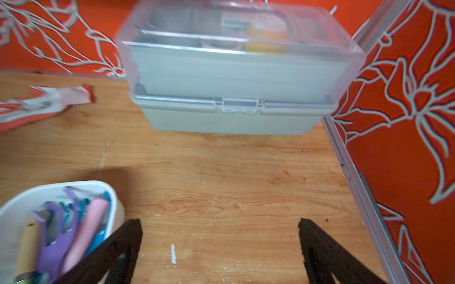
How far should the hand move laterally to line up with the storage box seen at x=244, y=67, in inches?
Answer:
Right 1.4 in
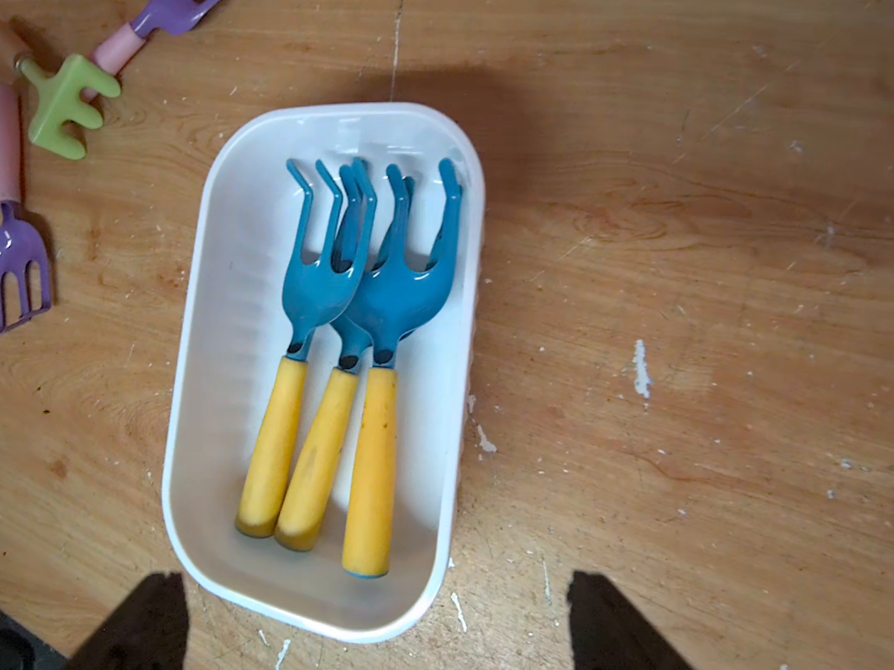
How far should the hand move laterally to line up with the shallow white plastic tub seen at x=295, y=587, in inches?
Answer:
Left 2.0 in
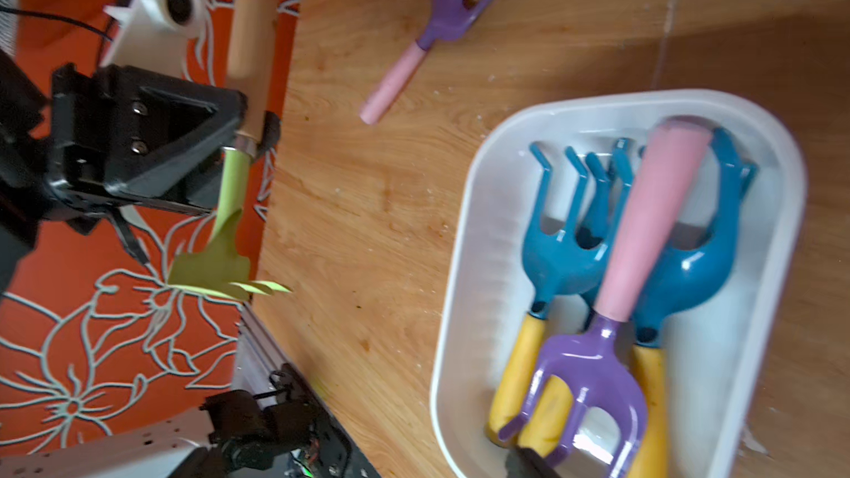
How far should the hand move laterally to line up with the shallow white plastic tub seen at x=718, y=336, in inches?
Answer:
Right 7.7 in
